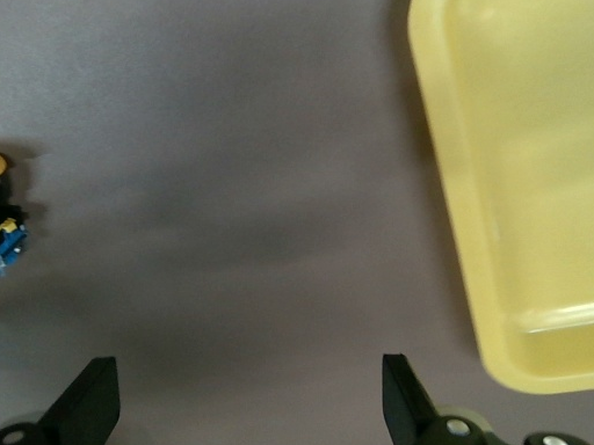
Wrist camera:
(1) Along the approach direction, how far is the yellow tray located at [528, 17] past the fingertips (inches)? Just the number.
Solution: 2.2
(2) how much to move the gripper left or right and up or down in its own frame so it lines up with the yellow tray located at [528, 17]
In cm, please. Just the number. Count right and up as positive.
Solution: [+12.6, +13.8]
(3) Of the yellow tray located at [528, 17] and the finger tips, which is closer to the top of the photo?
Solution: the yellow tray located at [528, 17]
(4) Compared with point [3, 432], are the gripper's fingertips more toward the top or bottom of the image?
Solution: top
